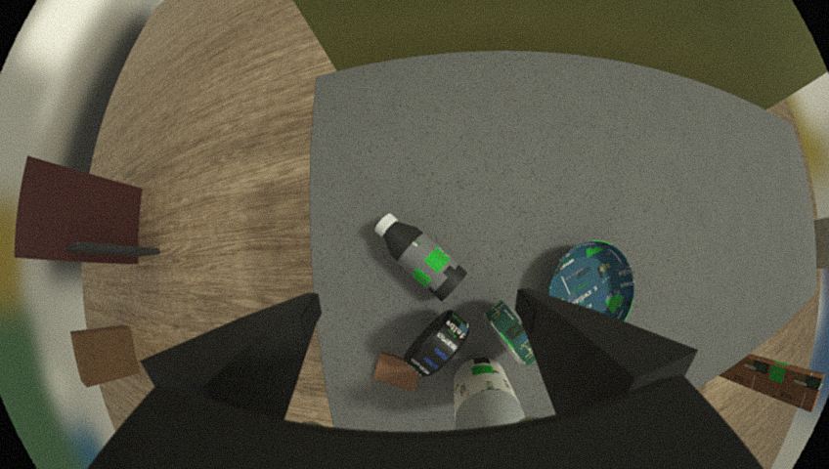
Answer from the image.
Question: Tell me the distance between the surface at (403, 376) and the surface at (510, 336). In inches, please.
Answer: 7

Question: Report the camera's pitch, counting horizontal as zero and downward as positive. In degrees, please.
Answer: 81

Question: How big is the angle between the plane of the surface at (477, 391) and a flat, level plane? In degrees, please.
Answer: 90

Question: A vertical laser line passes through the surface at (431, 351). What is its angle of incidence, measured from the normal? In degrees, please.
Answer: 1

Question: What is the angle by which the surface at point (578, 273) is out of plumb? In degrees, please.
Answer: 90

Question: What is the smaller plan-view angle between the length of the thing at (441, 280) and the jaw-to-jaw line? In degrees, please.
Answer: 43

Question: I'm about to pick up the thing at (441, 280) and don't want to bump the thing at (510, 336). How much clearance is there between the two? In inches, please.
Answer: 2

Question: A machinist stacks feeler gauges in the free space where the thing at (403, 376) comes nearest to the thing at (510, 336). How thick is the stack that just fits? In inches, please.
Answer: 4

